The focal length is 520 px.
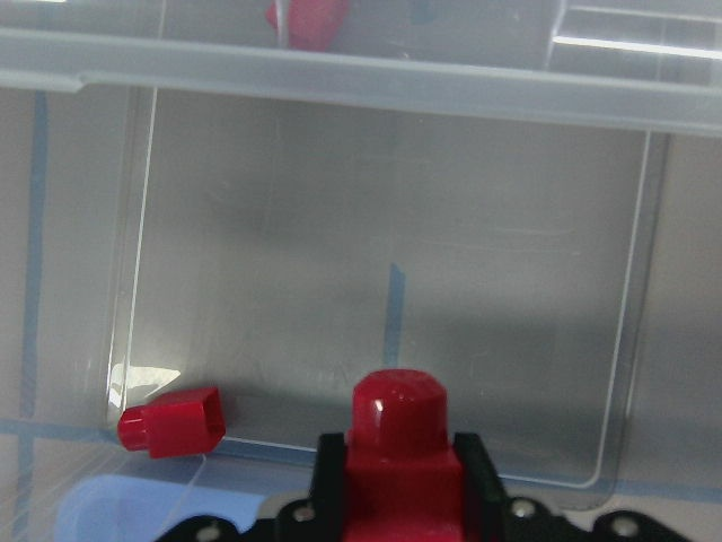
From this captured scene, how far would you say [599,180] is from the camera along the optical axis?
0.322 m

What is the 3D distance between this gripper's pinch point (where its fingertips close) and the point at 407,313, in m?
0.173

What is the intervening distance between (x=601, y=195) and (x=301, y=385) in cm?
22.2

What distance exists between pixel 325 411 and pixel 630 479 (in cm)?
19.8

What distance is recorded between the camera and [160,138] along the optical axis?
33.1 centimetres

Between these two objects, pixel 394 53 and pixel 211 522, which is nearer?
pixel 211 522

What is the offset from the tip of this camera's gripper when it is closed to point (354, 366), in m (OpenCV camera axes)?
(-0.019, 0.003, 0.172)

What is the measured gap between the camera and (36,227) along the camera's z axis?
0.337 meters

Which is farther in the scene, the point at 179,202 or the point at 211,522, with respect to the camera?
the point at 179,202

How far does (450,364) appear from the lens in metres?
0.330

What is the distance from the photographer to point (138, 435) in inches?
12.17

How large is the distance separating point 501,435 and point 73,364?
28.0cm

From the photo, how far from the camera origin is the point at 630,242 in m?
0.323

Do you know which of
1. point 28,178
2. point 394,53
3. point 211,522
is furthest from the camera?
point 28,178

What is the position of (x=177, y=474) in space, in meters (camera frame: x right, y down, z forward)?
(-0.115, 0.125, 0.320)

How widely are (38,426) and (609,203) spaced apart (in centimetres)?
39.4

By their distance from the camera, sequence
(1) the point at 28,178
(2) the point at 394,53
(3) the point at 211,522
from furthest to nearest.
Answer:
(1) the point at 28,178 > (2) the point at 394,53 > (3) the point at 211,522

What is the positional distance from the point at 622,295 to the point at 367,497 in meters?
0.252

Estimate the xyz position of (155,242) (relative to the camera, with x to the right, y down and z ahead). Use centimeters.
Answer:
(-13.5, -1.8, 33.4)

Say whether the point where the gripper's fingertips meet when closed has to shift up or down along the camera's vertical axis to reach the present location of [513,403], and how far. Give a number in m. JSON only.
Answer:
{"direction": "down", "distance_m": 0.026}

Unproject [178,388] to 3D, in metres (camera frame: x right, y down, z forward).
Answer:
(-0.121, 0.076, 0.337)

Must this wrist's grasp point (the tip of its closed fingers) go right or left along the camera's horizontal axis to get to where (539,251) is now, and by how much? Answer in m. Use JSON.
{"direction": "right", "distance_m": 0.097}

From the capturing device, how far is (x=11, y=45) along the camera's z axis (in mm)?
204

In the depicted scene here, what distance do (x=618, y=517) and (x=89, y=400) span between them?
0.332 meters

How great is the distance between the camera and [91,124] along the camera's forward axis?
1.090 ft

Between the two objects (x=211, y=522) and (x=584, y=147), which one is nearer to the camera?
(x=211, y=522)

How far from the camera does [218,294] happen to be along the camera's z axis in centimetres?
33.4
